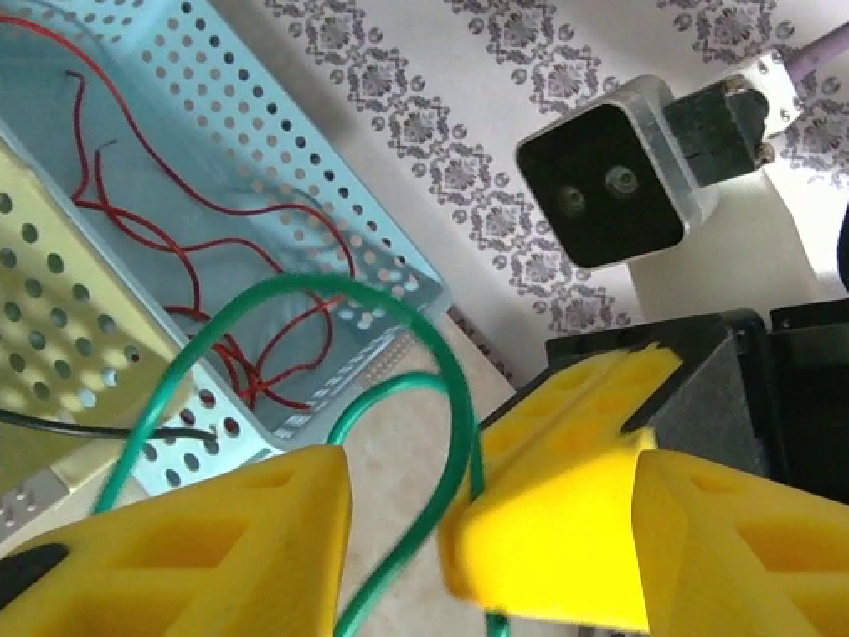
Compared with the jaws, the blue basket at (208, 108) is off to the left.
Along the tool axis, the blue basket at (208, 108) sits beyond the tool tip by 37.5 cm.
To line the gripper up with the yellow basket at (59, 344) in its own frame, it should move 16.8 cm to the left and 7.6 cm down.
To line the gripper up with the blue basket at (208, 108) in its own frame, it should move 19.5 cm to the left and 4.5 cm down.
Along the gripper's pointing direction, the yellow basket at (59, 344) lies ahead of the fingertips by 14.0 cm.
